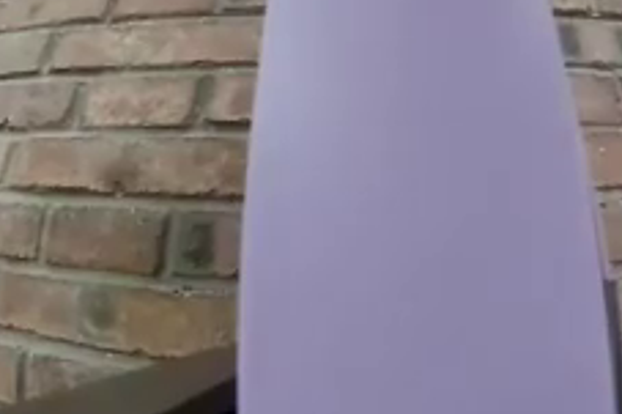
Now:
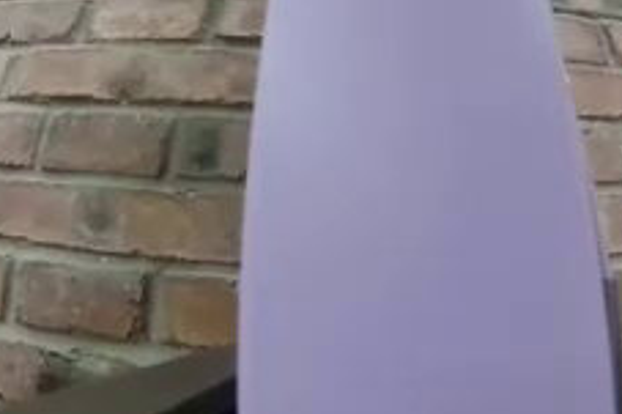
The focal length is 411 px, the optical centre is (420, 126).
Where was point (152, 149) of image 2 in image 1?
[147, 246]
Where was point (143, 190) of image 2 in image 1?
[142, 288]
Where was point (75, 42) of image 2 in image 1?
[70, 129]
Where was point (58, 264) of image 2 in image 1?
[67, 359]
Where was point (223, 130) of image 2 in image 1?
[215, 224]
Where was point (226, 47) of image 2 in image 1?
[216, 134]
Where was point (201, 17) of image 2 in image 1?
[191, 100]
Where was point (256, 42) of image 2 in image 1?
[247, 126]
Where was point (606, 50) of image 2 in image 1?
out of view
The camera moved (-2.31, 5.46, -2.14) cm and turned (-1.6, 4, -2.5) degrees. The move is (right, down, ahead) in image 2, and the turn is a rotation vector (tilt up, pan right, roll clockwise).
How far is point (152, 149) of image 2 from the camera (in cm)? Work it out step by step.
Match in image 1: (147, 246)
Lens distortion: too large to triangulate
Depth by eye: about 27.6 cm
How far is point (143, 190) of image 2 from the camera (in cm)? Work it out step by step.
Match in image 1: (142, 288)
Lens distortion: too large to triangulate
Depth by eye: about 26.4 cm
